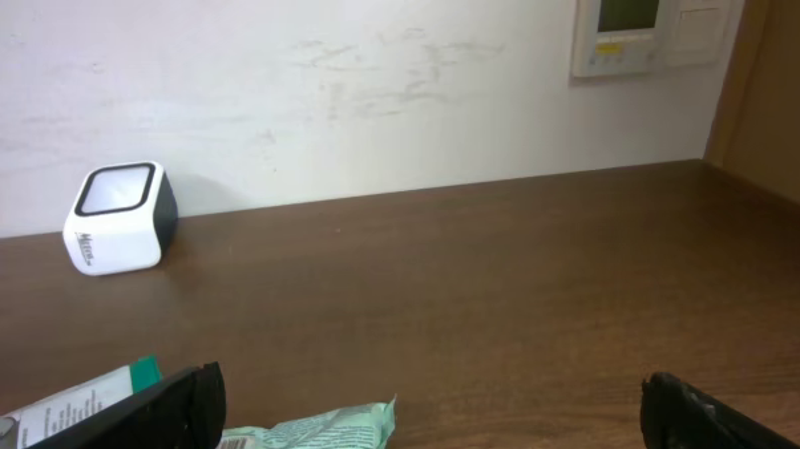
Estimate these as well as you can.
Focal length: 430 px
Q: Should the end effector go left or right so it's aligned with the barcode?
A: Left
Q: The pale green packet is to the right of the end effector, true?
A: No
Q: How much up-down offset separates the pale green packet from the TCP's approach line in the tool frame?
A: 120 mm down
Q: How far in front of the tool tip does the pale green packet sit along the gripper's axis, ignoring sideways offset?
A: Approx. 86 mm
